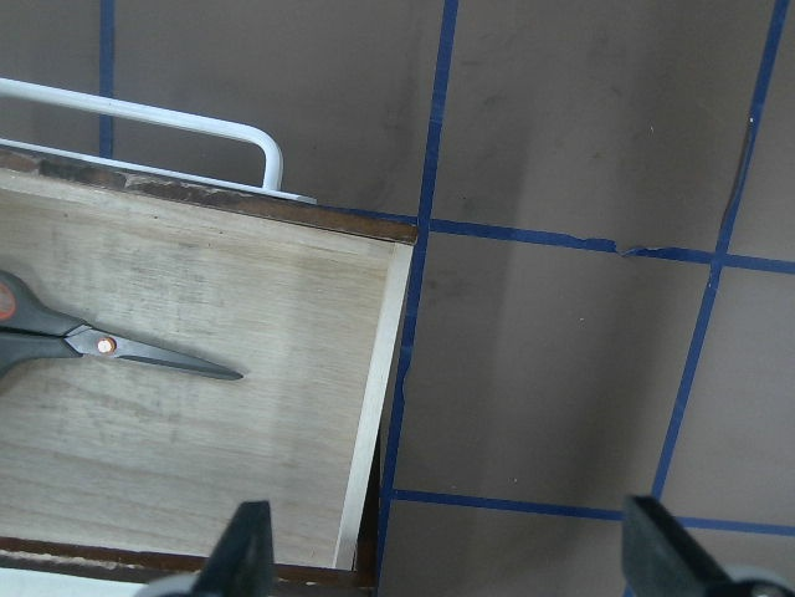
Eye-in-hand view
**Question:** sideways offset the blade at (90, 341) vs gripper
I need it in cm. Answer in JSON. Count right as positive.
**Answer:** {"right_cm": -19.4}

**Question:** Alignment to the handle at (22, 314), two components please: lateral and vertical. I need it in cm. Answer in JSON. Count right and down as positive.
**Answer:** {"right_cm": -22.9, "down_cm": -3.4}

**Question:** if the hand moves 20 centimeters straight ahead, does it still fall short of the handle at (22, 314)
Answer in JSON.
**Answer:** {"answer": false}

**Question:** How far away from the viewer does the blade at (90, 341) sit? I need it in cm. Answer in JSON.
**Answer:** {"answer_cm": 33.4}

